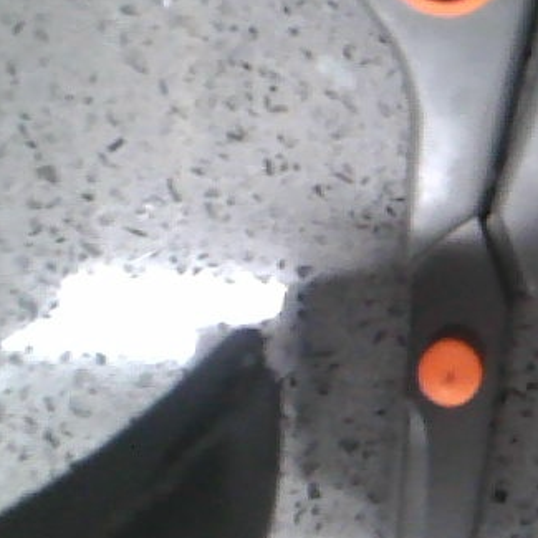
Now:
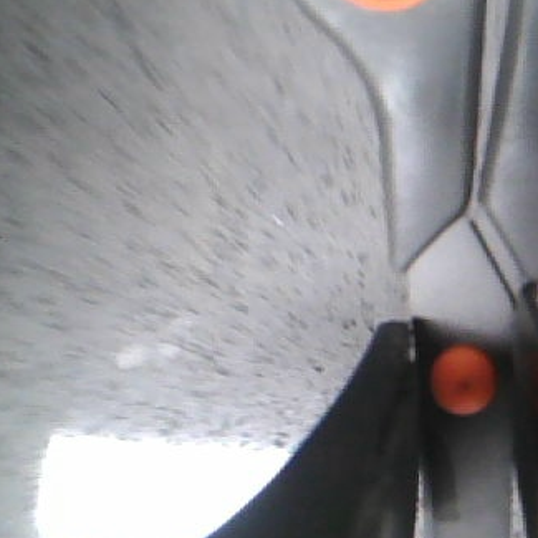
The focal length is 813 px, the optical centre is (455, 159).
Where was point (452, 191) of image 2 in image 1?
moved
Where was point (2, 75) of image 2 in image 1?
out of view
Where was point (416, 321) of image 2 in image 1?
on the gripper
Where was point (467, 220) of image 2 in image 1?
moved
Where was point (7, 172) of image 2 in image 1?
out of view
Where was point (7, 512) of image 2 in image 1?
out of view
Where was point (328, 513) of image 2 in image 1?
on the gripper
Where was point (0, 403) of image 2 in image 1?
out of view
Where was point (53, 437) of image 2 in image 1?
out of view
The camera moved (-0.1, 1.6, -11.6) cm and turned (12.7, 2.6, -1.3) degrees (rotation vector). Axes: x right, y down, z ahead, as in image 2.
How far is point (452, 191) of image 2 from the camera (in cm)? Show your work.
In image 1: it moved, so can't triangulate
Depth by eye ≈ 11.7 cm
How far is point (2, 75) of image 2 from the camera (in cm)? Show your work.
In image 1: out of view, so can't triangulate
Depth by eye ≈ 25.0 cm
